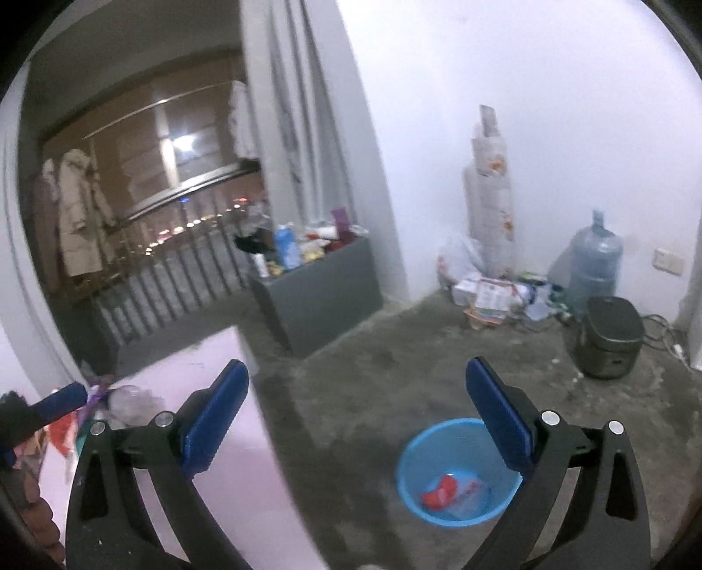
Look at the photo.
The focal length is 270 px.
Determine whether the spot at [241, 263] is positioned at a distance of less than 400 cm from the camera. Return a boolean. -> true
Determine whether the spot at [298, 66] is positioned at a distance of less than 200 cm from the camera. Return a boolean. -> true
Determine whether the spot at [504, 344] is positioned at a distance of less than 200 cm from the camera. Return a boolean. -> true
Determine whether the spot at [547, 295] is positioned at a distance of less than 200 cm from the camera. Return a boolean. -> true
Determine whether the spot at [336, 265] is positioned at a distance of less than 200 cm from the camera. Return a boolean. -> true
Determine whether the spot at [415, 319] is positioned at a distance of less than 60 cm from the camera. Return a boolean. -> false
